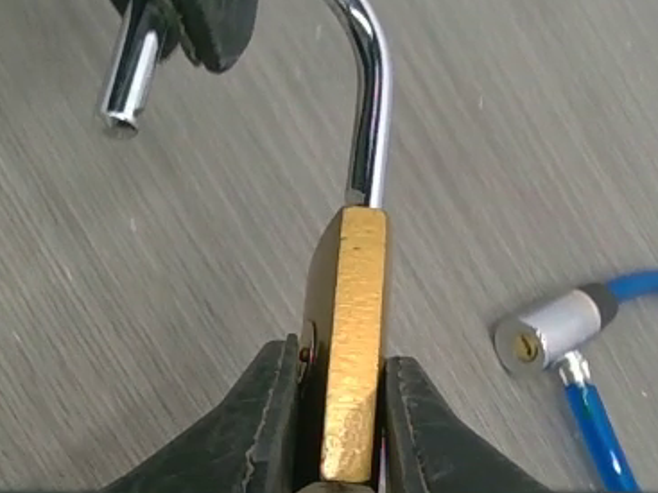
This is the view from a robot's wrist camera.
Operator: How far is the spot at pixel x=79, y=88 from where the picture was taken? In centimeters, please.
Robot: 24.2
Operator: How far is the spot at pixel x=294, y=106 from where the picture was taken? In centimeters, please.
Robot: 29.1
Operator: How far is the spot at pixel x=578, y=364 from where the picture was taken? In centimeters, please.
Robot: 30.7
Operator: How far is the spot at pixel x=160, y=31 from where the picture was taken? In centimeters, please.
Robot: 15.1
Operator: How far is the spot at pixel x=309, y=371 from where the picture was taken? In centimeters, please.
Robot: 14.3
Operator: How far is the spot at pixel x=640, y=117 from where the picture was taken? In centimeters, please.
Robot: 44.3
